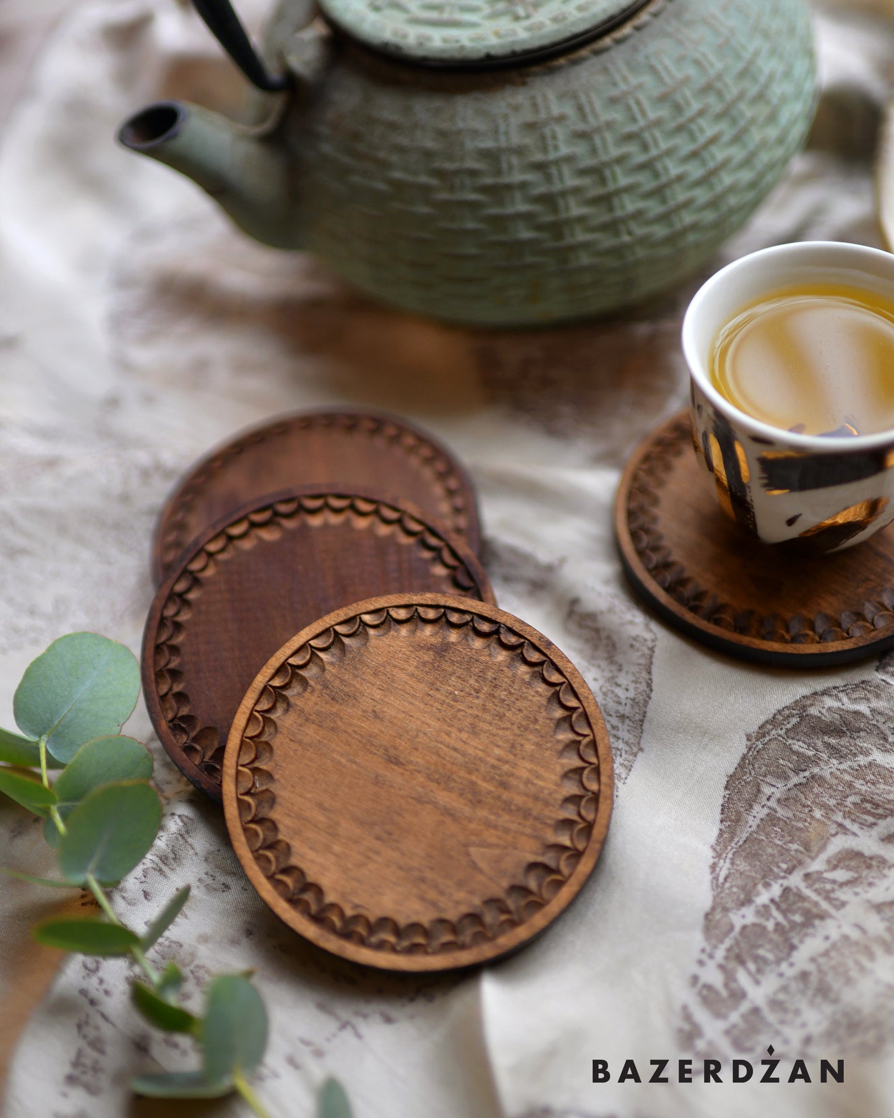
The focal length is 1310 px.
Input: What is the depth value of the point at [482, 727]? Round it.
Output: It's 34 cm away.
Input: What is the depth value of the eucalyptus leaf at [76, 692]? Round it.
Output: It's 35 cm away.
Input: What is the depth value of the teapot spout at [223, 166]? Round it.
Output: It's 40 cm away.
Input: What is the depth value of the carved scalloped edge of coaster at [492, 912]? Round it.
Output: It's 32 cm away.
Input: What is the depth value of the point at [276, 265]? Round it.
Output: It's 51 cm away.
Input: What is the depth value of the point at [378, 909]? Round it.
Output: It's 32 cm away.
